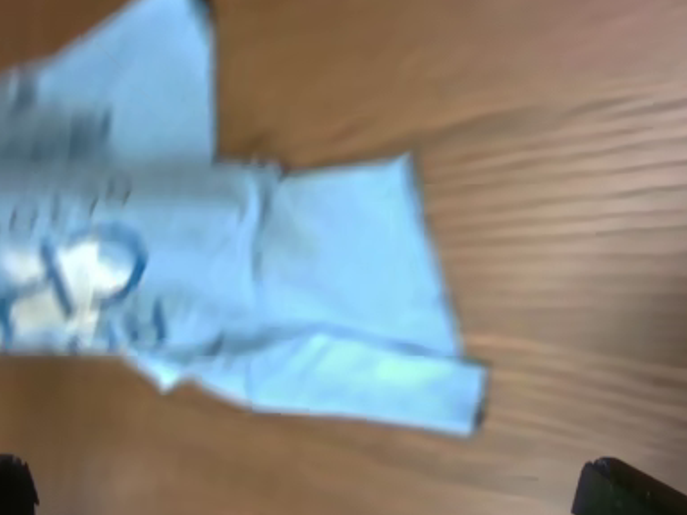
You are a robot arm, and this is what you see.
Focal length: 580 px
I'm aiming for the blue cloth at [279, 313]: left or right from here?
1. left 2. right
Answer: 1. left
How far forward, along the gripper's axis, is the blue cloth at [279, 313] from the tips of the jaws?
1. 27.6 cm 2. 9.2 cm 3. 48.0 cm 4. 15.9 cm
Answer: 1. 27.6 cm
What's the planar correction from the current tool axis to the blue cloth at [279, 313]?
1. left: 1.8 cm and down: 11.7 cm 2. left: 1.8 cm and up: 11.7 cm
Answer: 1. left: 1.8 cm and down: 11.7 cm
